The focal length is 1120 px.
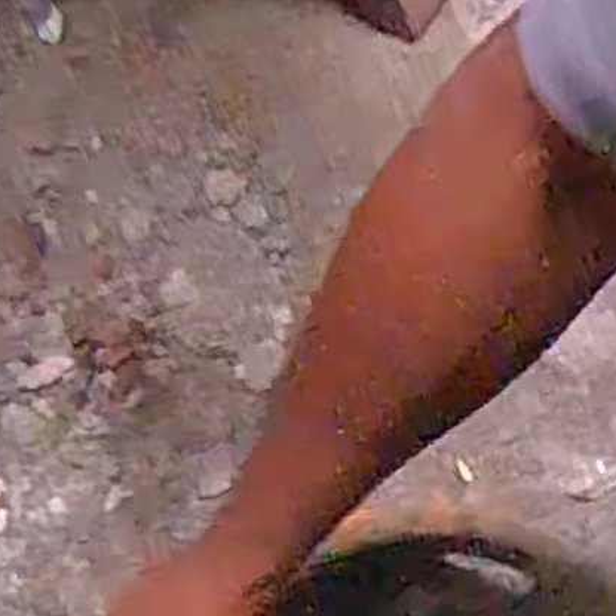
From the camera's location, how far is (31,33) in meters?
1.019

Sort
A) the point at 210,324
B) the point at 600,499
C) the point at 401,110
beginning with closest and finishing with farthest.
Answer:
the point at 600,499 < the point at 210,324 < the point at 401,110

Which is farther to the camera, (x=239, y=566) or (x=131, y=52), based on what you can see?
(x=131, y=52)

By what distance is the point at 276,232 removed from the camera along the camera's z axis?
0.954m

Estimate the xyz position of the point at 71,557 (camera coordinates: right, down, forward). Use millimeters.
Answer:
(-174, 184, 827)

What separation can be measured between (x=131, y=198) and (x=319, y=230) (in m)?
0.160

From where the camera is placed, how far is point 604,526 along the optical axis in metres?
0.805

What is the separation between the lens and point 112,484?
0.856 metres

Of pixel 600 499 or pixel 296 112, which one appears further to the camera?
pixel 296 112

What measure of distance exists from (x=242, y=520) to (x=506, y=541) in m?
0.199

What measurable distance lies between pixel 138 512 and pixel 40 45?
0.432 meters

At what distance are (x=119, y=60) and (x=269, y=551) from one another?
44.7 centimetres

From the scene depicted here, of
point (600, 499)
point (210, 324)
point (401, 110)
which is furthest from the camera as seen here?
point (401, 110)

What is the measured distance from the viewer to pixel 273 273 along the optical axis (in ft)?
3.092

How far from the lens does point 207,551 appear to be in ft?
2.707

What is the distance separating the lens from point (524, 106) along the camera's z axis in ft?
3.470

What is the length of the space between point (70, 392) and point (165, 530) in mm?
134

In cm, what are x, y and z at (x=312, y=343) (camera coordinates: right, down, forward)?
(0.4, 2.9, 92.1)

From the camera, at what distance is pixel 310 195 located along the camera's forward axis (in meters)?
0.969

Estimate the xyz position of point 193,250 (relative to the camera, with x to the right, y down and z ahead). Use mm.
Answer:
(-94, -47, 946)

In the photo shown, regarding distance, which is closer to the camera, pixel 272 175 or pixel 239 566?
pixel 239 566

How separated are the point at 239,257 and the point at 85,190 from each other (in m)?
0.144

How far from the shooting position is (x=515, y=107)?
41.63 inches
